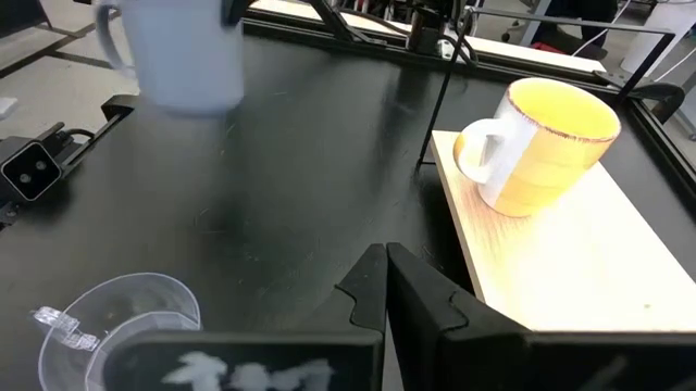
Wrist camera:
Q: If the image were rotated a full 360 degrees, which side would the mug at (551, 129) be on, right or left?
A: right
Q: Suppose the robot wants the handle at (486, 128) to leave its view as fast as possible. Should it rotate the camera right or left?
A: left
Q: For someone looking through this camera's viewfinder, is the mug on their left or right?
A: right
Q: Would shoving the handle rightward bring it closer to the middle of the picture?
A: no
